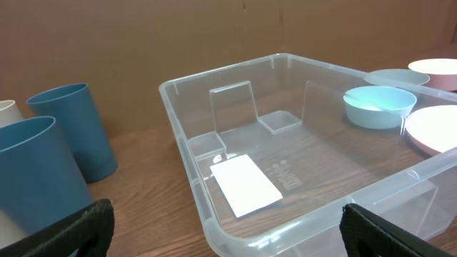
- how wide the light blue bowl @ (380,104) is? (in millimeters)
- That'd be about 61 millimetres.
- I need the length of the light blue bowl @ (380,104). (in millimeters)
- I'd say 94 millimetres.
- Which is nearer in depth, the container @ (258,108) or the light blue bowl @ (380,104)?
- Pretty sure it's the light blue bowl.
